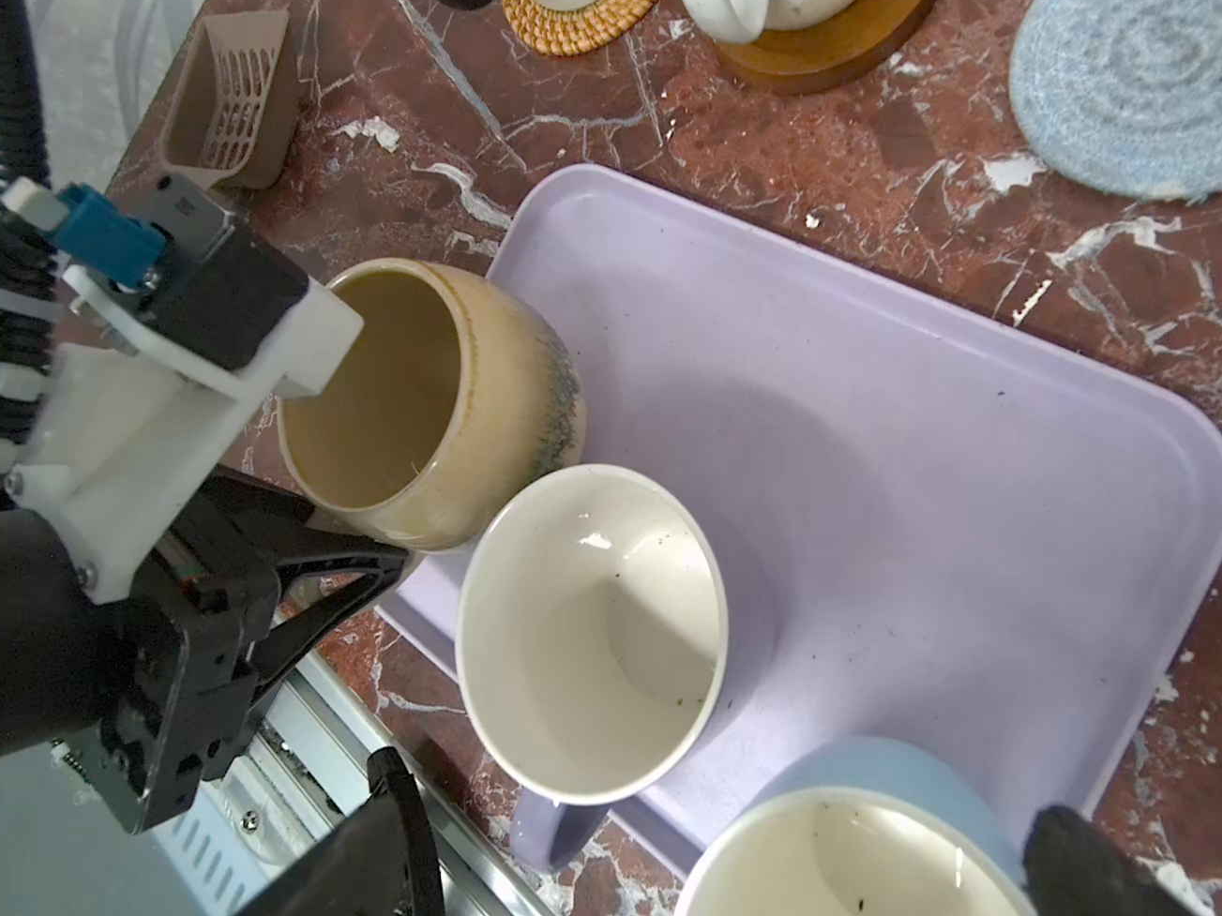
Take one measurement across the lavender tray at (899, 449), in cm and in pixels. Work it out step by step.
Physical size: about 22.5 cm
Edges: (675, 873), (907, 288)
Apparent size = sqrt((907 - 675)^2 + (873 - 288)^2) = 629 px
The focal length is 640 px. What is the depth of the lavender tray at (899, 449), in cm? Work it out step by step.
Depth = focal length * physical size / apparent size = 640 * 22.5 / 629 = 22.9 cm
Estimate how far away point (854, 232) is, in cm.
26.5
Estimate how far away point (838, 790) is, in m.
0.14
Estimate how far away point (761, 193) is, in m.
0.28
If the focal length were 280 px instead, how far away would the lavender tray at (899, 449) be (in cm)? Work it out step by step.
Depth = focal length * physical size / apparent size = 280 * 22.5 / 629 = 10.0 cm
